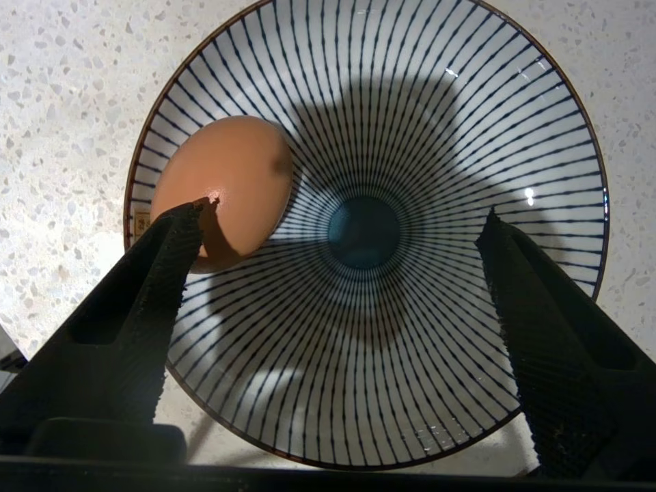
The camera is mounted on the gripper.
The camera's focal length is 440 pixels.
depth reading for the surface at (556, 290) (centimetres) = 9.9
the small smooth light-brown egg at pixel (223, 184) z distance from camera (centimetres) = 13.0
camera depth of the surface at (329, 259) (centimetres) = 19.1
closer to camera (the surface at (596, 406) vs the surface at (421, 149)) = surface at (596, 406)
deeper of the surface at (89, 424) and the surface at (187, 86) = surface at (187, 86)
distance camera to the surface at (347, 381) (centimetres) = 18.6
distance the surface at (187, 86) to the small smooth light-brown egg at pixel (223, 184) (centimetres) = 4.9
